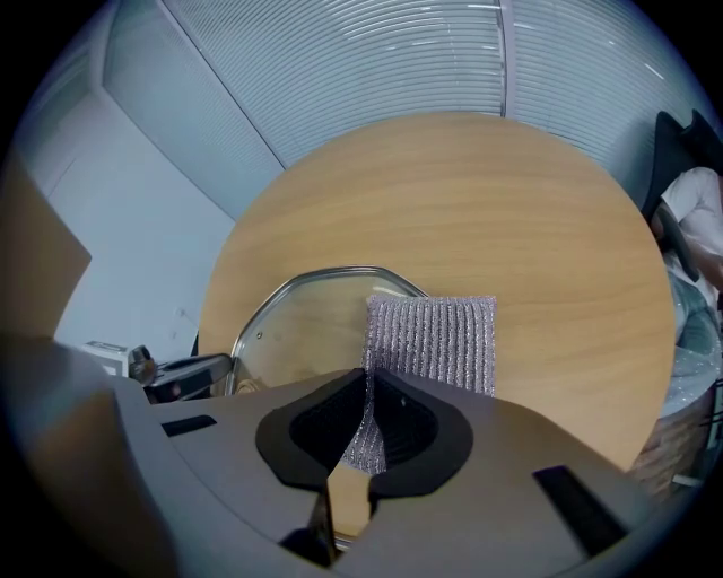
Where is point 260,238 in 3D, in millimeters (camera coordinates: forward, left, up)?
(315, 226, 106)

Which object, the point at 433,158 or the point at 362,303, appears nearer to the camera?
the point at 362,303

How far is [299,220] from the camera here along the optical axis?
286mm

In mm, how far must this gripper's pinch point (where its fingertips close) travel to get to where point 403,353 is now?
33

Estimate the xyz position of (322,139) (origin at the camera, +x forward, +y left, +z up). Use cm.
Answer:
(59.6, 20.1, 66.5)

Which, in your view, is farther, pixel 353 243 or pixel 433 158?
pixel 433 158

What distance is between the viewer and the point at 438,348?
10.4 cm

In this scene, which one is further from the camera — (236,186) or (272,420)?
(236,186)

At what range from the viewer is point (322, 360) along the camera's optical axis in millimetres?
159

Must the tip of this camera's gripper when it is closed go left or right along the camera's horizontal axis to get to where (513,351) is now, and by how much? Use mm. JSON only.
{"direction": "right", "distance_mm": 126}

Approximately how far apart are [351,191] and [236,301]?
28.0 cm

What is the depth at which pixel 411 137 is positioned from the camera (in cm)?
31.6

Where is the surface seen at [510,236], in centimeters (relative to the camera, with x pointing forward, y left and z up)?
(14.8, -15.4, 5.7)

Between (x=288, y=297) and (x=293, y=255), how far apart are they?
74 millimetres

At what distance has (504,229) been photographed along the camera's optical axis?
0.505 ft

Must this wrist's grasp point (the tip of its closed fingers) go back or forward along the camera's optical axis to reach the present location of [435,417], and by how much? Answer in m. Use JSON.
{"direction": "back", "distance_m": 0.050}

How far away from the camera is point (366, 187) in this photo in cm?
26.4

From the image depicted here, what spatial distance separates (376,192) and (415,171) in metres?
0.079

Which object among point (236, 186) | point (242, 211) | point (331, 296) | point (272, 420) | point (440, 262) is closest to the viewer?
point (272, 420)

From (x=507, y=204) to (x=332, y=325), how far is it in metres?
0.255

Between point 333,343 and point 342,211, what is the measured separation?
19.9 centimetres

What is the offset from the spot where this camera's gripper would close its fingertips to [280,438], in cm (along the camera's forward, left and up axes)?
(-6.5, 2.1, 0.5)

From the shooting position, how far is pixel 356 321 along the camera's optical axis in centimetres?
16.6

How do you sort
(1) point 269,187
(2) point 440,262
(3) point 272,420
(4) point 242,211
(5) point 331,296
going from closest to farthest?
(3) point 272,420, (2) point 440,262, (5) point 331,296, (1) point 269,187, (4) point 242,211

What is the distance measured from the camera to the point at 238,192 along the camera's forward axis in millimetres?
1023

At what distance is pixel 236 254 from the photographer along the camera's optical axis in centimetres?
32.9

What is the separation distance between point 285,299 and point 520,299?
26.0cm
